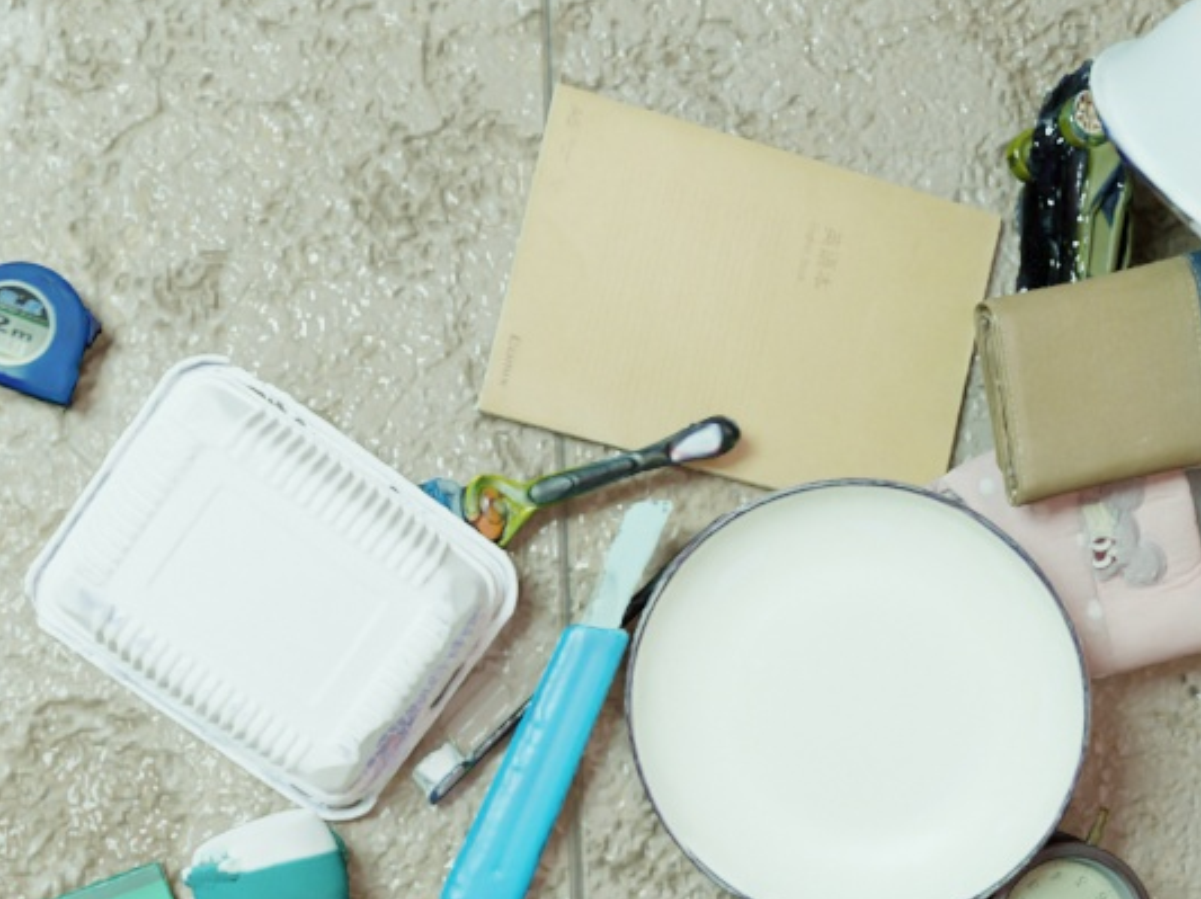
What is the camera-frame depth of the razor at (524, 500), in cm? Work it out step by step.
Opposite edges: (426, 494), (738, 425)
Physical span parallel to the image plane ≈ 13.6 cm
Span in pixels = √((738 − 426)² + (494 − 425)²) = 320 px
Focal length ≈ 2070 px
Depth = focal length × physical span / span in pixels = 2070 × 13.6 / 320 = 88.0 cm
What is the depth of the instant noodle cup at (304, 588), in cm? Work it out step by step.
Opposite edges: (99, 467), (444, 707)
Physical span parallel to the image plane ≈ 17.0 cm
Span in pixels = √((444 − 99)² + (707 − 467)²) = 420 px
Depth = focal length × physical span / span in pixels = 2070 × 17.0 / 420 = 83.8 cm
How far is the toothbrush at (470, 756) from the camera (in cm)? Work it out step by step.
Opposite edges: (418, 788), (666, 566)
Physical span parallel to the image plane ≈ 14.3 cm
Span in pixels = √((666 − 418)² + (788 − 566)²) = 333 px
Depth = focal length × physical span / span in pixels = 2070 × 14.3 / 333 = 88.9 cm
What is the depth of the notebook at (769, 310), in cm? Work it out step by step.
Opposite edges: (513, 253), (970, 373)
Physical span parallel to the image plane ≈ 20.8 cm
Span in pixels = √((970 − 513)² + (373 − 253)²) = 472 px
Depth = focal length × physical span / span in pixels = 2070 × 20.8 / 472 = 91.2 cm
